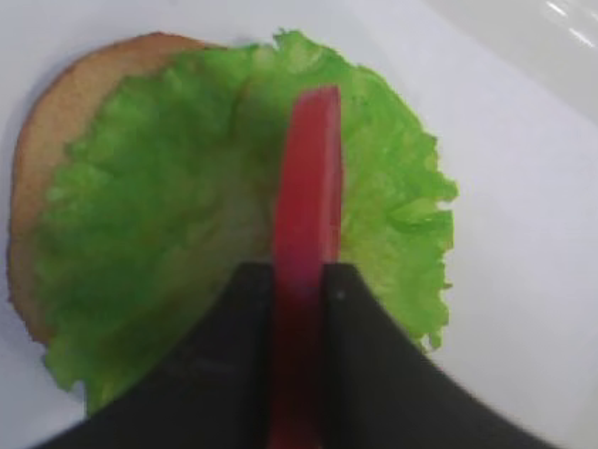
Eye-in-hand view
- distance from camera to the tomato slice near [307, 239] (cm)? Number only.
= 11.2
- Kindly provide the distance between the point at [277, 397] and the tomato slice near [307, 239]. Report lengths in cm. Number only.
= 2.5
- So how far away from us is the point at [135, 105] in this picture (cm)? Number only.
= 17.9
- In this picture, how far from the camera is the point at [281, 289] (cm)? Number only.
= 11.2
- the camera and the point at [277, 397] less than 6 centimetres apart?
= Nope
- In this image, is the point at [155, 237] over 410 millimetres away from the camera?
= Nope
